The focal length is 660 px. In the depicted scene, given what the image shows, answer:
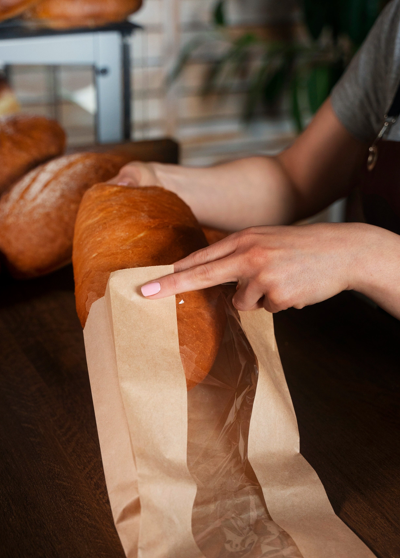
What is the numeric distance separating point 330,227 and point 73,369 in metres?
0.40

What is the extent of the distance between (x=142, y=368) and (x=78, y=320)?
403 mm

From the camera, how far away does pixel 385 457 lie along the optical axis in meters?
0.72

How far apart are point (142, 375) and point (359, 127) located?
80 centimetres

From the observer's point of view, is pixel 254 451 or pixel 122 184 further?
pixel 122 184

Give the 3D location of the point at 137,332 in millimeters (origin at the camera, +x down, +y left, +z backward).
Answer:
(55, 63, -664)

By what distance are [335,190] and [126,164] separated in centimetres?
42

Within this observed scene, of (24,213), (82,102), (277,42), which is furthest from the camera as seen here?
(277,42)

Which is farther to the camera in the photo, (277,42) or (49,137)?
(277,42)

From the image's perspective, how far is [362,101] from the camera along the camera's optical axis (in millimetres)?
1214

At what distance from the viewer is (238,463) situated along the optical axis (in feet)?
2.22

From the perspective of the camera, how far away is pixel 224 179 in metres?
1.21

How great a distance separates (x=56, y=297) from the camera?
1.10 meters

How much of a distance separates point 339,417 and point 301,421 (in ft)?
0.16

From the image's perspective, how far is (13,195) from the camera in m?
1.17

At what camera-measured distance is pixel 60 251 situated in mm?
1124

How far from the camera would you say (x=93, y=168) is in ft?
3.86

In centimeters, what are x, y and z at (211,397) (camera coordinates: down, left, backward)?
(13, -1, -73)

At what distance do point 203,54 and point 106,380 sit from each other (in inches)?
109

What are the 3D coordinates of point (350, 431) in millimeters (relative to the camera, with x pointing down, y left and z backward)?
(179, -175, -761)

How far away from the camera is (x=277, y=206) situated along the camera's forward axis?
1277mm

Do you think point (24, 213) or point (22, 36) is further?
point (22, 36)

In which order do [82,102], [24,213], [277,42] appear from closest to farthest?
[24,213], [82,102], [277,42]
